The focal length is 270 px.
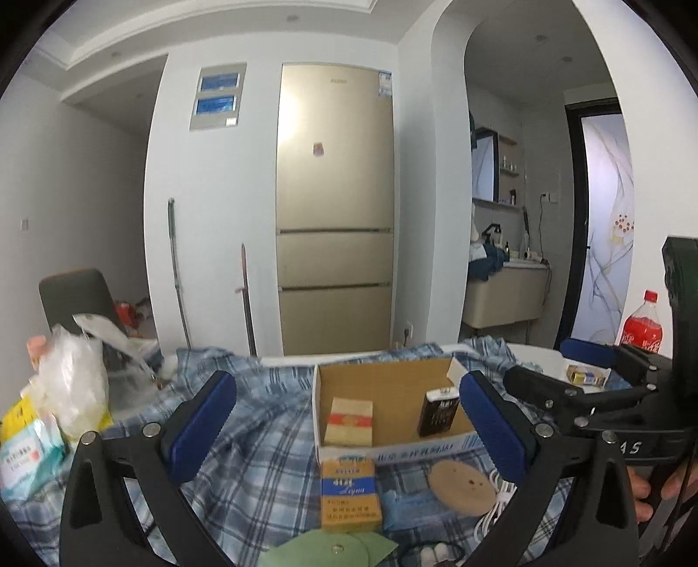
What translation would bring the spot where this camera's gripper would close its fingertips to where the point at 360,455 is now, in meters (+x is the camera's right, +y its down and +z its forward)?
(0.012, 0.139, 0.121)

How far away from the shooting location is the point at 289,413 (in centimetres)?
35.5

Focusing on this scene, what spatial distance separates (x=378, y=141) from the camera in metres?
1.057

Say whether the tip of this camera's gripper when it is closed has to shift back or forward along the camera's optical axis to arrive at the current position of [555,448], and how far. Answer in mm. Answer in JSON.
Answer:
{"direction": "back", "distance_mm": 80}

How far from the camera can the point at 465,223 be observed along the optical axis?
1.337 m

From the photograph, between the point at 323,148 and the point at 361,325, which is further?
the point at 361,325

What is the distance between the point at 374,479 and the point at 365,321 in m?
1.042

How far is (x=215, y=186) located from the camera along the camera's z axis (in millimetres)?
1394

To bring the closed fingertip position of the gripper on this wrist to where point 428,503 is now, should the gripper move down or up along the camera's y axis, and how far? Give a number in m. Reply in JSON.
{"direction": "down", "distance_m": 0.160}

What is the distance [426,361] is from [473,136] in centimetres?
151.6

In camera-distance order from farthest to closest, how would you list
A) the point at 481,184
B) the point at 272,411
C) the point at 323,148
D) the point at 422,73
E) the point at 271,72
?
the point at 481,184
the point at 271,72
the point at 422,73
the point at 323,148
the point at 272,411

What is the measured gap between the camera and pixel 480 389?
88 millimetres

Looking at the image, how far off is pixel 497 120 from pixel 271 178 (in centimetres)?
190.9

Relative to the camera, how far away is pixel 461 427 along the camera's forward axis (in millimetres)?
321

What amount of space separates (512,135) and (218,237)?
2.480 m

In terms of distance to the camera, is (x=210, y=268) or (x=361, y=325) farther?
(x=210, y=268)

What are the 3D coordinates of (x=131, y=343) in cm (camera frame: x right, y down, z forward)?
(-36.8, 8.4, 33.7)

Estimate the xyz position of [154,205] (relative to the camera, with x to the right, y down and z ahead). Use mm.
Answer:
(-1242, -570, 1316)

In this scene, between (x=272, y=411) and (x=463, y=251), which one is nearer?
(x=272, y=411)

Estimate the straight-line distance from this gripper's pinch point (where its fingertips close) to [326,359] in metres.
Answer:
0.412

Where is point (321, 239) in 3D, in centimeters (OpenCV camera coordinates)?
(-11.5, -23.4, 112.3)

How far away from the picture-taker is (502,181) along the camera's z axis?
1.780 meters

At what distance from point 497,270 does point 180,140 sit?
6.933ft

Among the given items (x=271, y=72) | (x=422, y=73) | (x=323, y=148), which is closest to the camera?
(x=323, y=148)

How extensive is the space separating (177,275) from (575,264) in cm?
279.8

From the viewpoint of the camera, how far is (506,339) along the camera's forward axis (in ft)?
7.263

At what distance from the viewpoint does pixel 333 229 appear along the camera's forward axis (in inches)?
44.16
